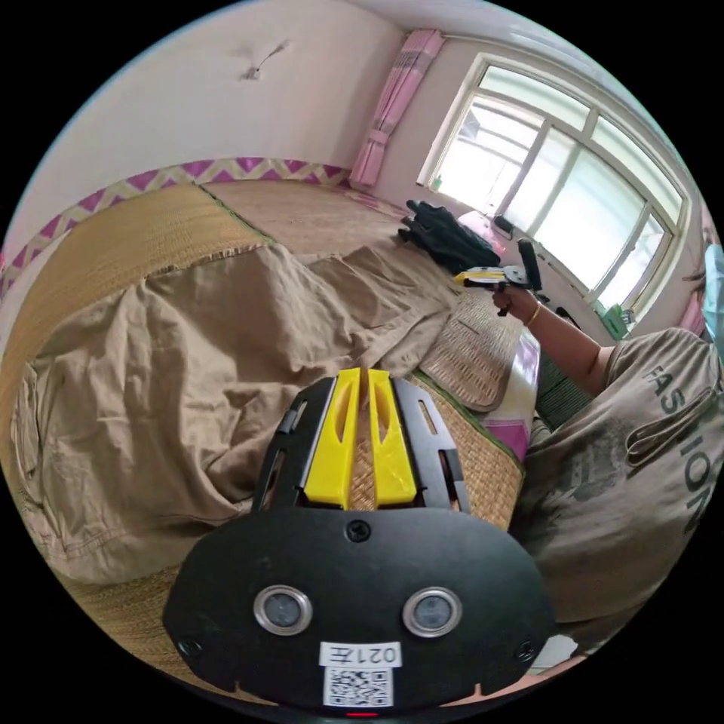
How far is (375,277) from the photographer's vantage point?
506mm

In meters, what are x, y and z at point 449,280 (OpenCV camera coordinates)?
(0.308, -0.320, 0.702)

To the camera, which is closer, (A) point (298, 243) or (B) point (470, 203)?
(A) point (298, 243)

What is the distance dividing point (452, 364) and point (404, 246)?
2.086 feet

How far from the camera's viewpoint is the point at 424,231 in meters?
0.736

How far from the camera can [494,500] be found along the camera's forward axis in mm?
249

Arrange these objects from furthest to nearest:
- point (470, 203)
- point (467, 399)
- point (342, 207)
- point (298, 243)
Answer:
point (470, 203) → point (342, 207) → point (298, 243) → point (467, 399)

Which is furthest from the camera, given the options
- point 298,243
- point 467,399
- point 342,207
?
point 342,207

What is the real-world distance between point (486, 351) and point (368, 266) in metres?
0.384

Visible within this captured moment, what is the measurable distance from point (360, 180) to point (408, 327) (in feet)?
7.289

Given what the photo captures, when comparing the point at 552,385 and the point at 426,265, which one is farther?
the point at 552,385

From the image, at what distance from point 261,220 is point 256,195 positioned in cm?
52.9

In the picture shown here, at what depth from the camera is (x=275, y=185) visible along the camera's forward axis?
3.740 ft

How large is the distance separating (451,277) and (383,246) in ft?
0.921

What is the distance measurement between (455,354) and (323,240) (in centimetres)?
52.7

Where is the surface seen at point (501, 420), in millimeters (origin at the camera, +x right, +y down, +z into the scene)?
(276, 106, 369)

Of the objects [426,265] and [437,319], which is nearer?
[437,319]

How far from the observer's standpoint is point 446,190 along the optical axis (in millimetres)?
1495

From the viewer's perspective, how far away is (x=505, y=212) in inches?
50.82

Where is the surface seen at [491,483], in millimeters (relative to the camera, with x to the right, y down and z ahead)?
(197, 181, 268)

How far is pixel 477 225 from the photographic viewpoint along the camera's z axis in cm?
101.5

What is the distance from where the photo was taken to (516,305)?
42.0 cm

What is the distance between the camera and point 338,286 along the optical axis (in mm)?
423
